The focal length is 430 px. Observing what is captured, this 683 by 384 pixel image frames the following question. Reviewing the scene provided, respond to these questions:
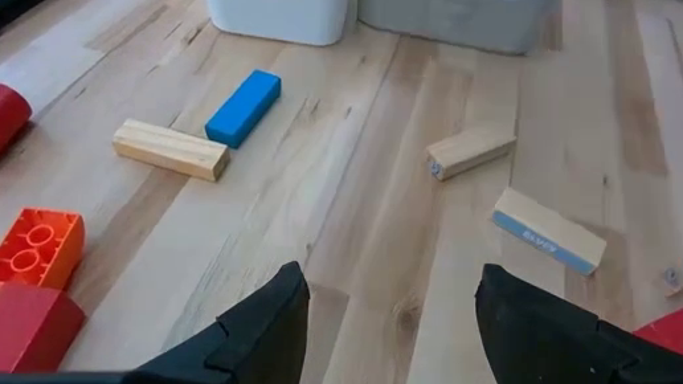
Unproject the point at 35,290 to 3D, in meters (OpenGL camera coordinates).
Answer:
(-0.151, -0.049, -0.211)

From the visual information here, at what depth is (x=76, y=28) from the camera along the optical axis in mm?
395

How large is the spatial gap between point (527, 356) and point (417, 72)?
1.171 feet

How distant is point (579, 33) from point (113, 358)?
0.534m

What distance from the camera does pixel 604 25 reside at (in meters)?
0.499

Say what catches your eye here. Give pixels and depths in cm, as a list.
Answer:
- blue bar (242, 106): 32.9 cm
- tan bar (170, 148): 29.6 cm

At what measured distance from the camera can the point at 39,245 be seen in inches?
9.24

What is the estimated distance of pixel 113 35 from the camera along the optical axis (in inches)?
15.48

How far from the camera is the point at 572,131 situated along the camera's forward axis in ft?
1.223

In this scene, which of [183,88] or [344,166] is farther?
[183,88]

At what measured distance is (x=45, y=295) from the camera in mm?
209

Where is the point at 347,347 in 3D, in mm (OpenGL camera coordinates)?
(3, -87, -236)

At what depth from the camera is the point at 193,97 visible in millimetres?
353

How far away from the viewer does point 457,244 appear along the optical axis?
0.287m

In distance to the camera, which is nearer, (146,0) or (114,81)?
(114,81)

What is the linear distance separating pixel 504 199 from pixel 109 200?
267 mm

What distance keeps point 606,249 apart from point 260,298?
295 mm

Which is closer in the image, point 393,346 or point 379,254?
point 393,346
